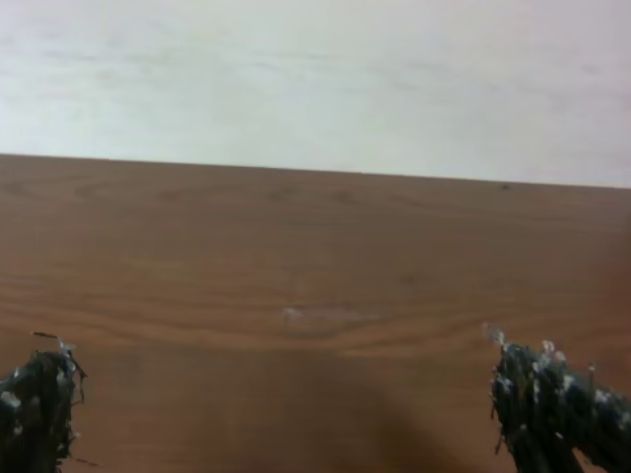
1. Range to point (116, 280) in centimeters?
37.0 centimetres or so.
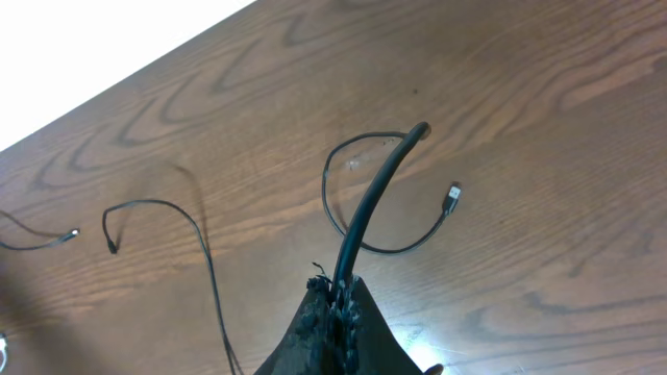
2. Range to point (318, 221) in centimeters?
46.4 centimetres or so.
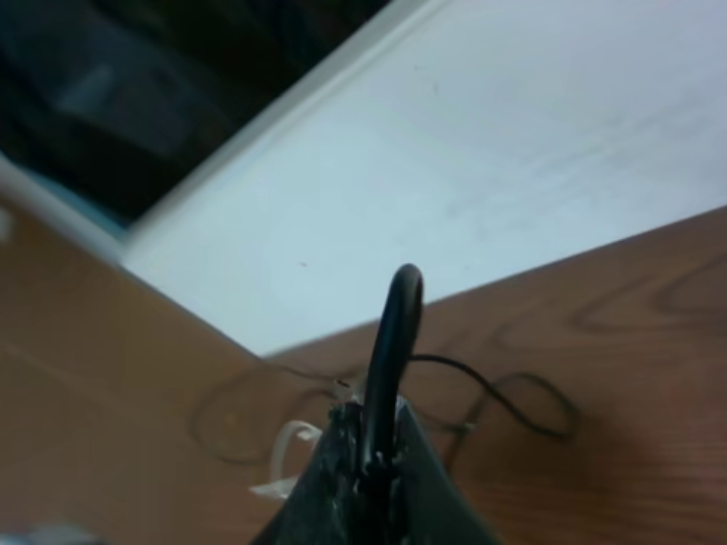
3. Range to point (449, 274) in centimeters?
72.5 centimetres or so.
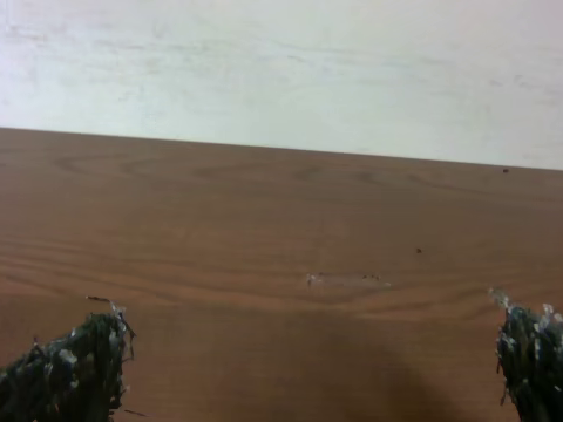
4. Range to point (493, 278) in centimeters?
37.0 centimetres or so.
